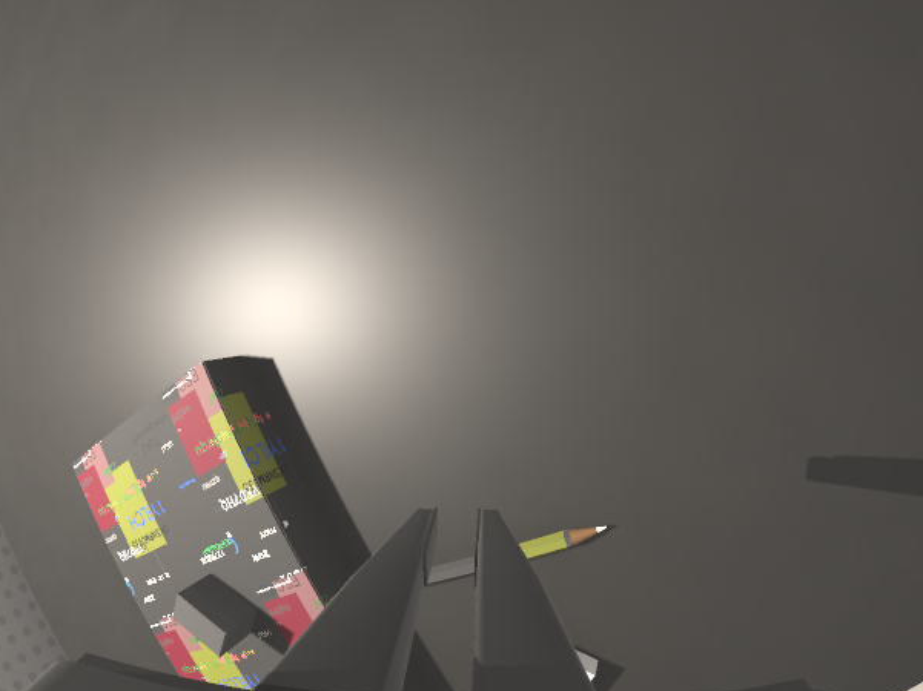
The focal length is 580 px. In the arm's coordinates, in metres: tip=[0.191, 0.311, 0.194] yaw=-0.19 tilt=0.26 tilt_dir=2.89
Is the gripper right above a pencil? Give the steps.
Pencil: at (529, 547)
Going straight down, the gripper lands at: (535, 431)
Error right in the picture ≈ 0.000 m
Error up in the picture ≈ -0.057 m
Picture right, in the arm's axes = (cos(yaw), sin(yaw)) = (cos(-0.19), sin(-0.19)) = (0.982, -0.189)
Picture up, in the arm's axes = (-sin(yaw), cos(yaw)) = (0.189, 0.982)
Move = error right × picture right + error up × picture up = 0.000 × (0.982, -0.189) + (-0.057) × (0.189, 0.982) = (-0.011, -0.056) m
Goal = tip + move = (0.191, 0.311) + (-0.011, -0.056) = (0.180, 0.255) m
Length of the move = √((-0.011)² + (-0.056)²) = 0.057 m
Lined up (within 0.02 m)? 0.057 ≥ 0.02, so no
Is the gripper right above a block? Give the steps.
Block: at (214, 614)
Going straight down, the gripper lands at: (535, 431)
Error right in the picture ≈ -0.162 m
Error up in the picture ≈ -0.105 m
Picture right, in the arm's axes = (cos(yaw), sin(yaw)) = (cos(-0.19), sin(-0.19)) = (0.982, -0.189)
Picture up, in the arm's axes = (-sin(yaw), cos(yaw)) = (0.189, 0.982)
Move = error right × picture right + error up × picture up = -0.162 × (0.982, -0.189) + (-0.105) × (0.189, 0.982) = (-0.179, -0.072) m
Goal = tip + move = (0.191, 0.311) + (-0.179, -0.072) = (0.012, 0.239) m
Length of the move = √((-0.179)² + (-0.072)²) = 0.193 m
Lined up (within 0.02 m)? 0.193 ≥ 0.02, so no
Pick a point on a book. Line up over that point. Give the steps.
Book: at (215, 518)
Going straight down, the gripper lands at: (535, 431)
Error right in the picture ≈ -0.173 m
Error up in the picture ≈ -0.058 m
Picture right, in the arm's axes = (cos(yaw), sin(yaw)) = (cos(-0.19), sin(-0.19)) = (0.982, -0.189)
Picture up, in the arm's axes = (-sin(yaw), cos(yaw)) = (0.189, 0.982)
Move = error right × picture right + error up × picture up = -0.173 × (0.982, -0.189) + (-0.058) × (0.189, 0.982) = (-0.181, -0.024) m
Goal = tip + move = (0.191, 0.311) + (-0.181, -0.024) = (0.010, 0.287) m
Length of the move = √((-0.181)² + (-0.024)²) = 0.183 m
Lined up to begin with (within 0.02 m)? 0.183 ≥ 0.02, so no
